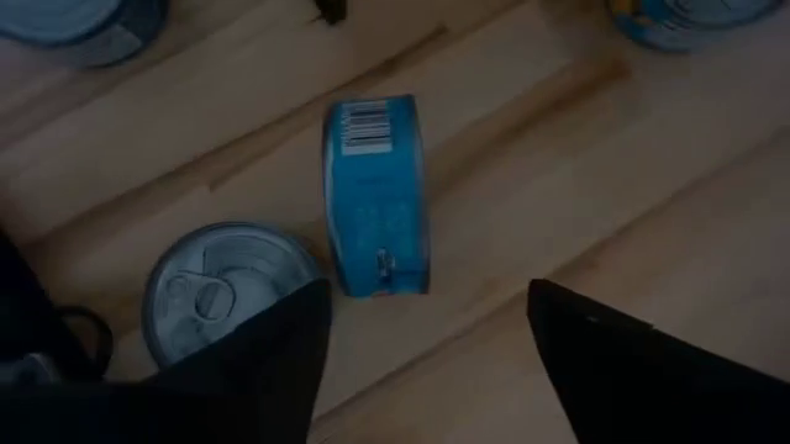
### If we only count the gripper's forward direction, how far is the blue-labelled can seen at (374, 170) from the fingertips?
2.3 centimeters

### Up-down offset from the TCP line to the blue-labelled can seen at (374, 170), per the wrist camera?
3.0 centimeters up

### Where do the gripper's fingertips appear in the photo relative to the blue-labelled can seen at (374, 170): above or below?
below

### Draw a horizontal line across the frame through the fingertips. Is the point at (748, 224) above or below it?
above

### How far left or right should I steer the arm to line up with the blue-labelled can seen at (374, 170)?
1.7 centimeters to the left

